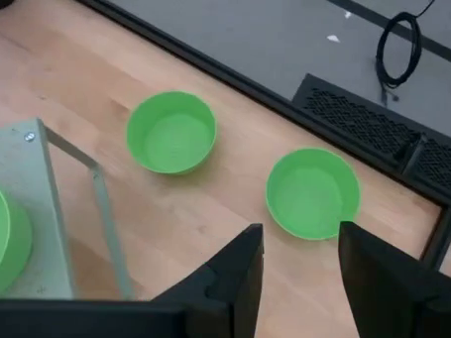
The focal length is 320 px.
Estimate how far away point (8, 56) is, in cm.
50.2
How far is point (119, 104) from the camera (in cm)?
48.0
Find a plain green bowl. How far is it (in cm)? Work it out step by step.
Location: (312, 191)
Endpoints: (266, 194), (359, 194)
Size in the image = 359 - 266 = 93 px
True size ~ 12.2 cm
Depth = focal length * true size / size in the image = 320 * 12.2 / 93 = 42.0 cm
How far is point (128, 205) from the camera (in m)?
0.421
